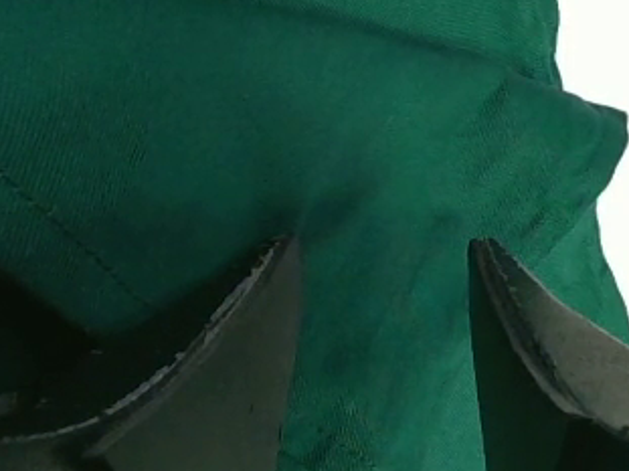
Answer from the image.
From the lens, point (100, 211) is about 115 mm away.
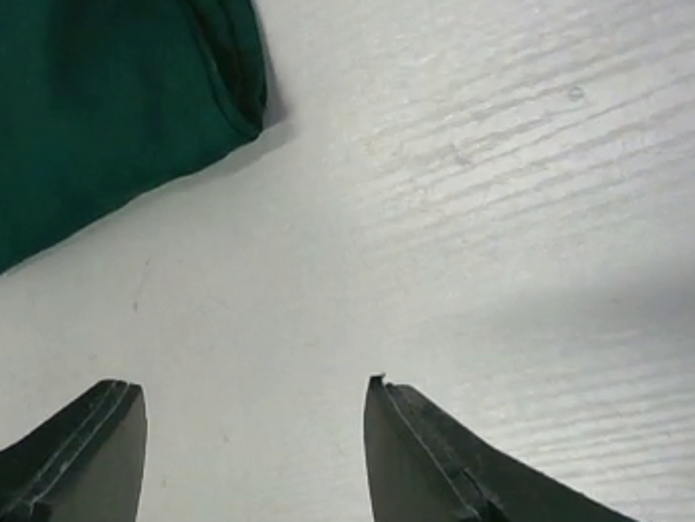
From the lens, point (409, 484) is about 111 mm away.
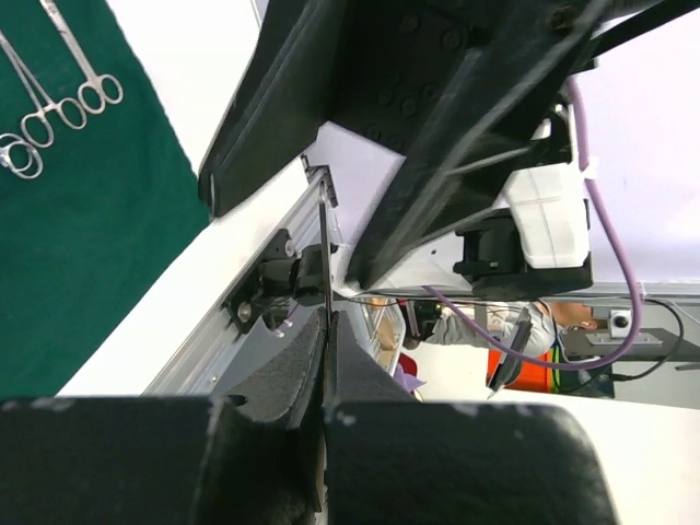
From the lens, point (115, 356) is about 443 mm away.
